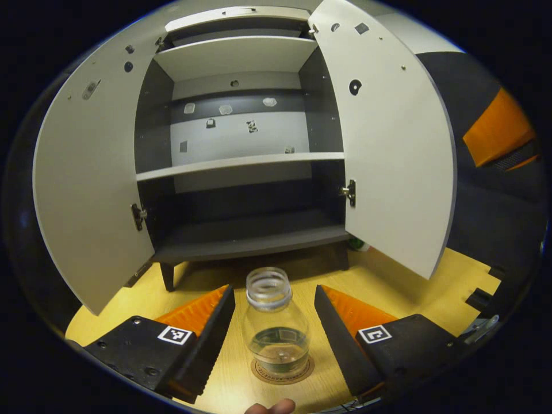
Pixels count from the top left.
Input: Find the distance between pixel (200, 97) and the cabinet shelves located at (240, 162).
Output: 45.4 cm
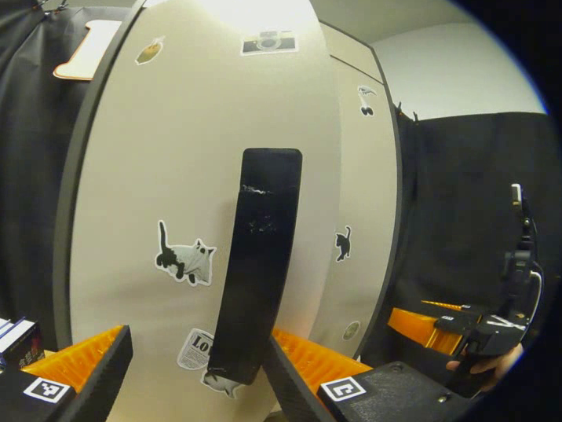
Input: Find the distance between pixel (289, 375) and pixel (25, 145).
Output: 74.0 cm
